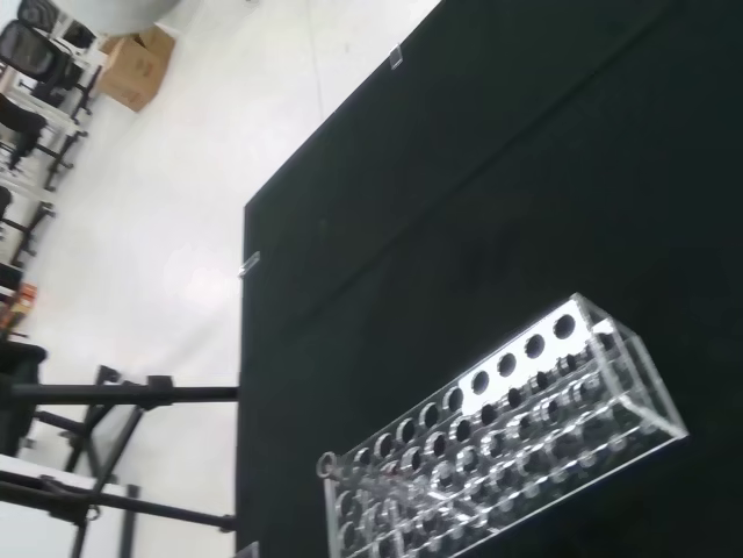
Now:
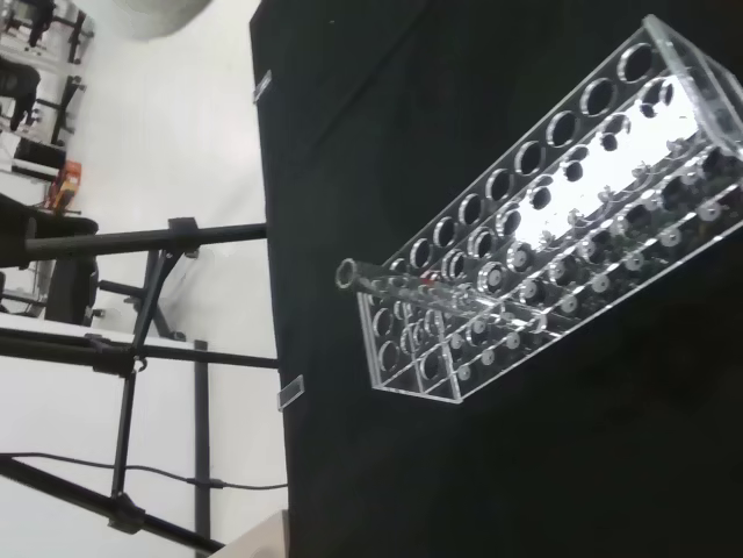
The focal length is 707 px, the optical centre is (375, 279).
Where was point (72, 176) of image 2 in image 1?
[25, 298]
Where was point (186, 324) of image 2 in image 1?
[121, 467]
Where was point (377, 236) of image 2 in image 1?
[344, 417]
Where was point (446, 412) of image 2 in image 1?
out of view
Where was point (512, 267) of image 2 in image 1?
[461, 470]
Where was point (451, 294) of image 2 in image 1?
[408, 487]
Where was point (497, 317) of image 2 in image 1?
[445, 511]
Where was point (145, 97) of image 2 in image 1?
[117, 233]
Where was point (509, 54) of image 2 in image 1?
[468, 282]
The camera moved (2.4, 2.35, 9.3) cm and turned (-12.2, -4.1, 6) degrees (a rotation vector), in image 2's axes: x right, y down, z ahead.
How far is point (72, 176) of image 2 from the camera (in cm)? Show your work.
In image 1: (25, 298)
Lens distortion: small
With the camera's turn undone = (25, 298) rotated by (12.2, 4.1, -6) degrees = (78, 182)
Shift in x = 78 - 72 = 6 px, too small to triangulate
Depth ≈ 517.6 cm
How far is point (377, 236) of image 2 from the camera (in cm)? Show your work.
In image 1: (344, 417)
Lens distortion: small
With the camera's turn undone = (344, 417) rotated by (12.2, 4.1, -6) degrees = (401, 265)
Shift in y = 265 - 236 = 29 px
Pixels from centre = 265 - 279 = -14 px
Depth = (focal length · move down - pixels from centre · move ahead) / shift = (707 · 2.35 - (-14) · 9.3) / 29 = (1661.45 - (-130.2)) / 29 = 1791.65 / 29 = 61.8 cm
